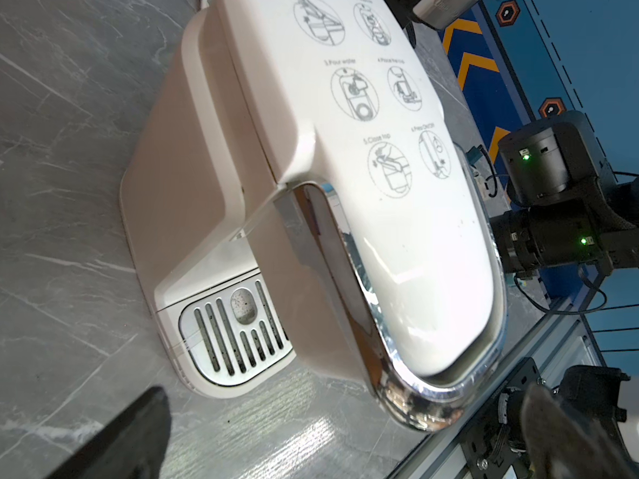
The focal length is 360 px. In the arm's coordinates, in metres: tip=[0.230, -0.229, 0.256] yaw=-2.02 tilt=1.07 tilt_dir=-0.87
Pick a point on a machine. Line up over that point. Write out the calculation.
Machine: pixel (347, 151)
Where the gripper would land: (155, 395)
Offset right in the image ≈ 0.003 m
Offset up in the image ≈ 0.077 m
Image right, in the arm's axes = (cos(yaw), sin(yaw)) = (cos(-2.02), sin(-2.02)) = (-0.434, -0.901)
Image up, in the arm's axes = (-sin(yaw), cos(yaw)) = (0.901, -0.434)
Move = offset right * image right + offset up * image up = 0.003 * (-0.434, -0.901) + 0.077 * (0.901, -0.434) = (0.068, -0.036) m
New position = tip + move = (0.230, -0.229) + (0.068, -0.036) = (0.298, -0.265) m
Distance to move = sqrt(0.068^2 + (-0.036)^2) = 0.077 m
Lined up to begin with (within 0.02 m)? 0.077 >= 0.02, so no
